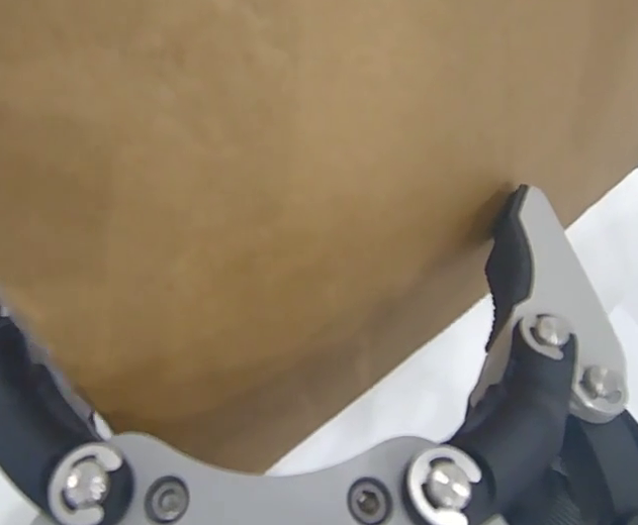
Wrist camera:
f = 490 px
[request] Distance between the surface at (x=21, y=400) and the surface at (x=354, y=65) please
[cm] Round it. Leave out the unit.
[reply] 7
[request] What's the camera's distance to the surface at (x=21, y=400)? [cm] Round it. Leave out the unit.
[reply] 7
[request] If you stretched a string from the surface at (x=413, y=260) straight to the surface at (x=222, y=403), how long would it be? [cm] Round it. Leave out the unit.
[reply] 5
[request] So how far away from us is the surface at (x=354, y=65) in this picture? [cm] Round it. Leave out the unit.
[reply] 7
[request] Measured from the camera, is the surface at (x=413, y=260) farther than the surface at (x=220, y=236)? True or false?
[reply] True.
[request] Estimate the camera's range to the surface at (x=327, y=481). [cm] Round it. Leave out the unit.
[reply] 7
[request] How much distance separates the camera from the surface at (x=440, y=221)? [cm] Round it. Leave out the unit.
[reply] 11
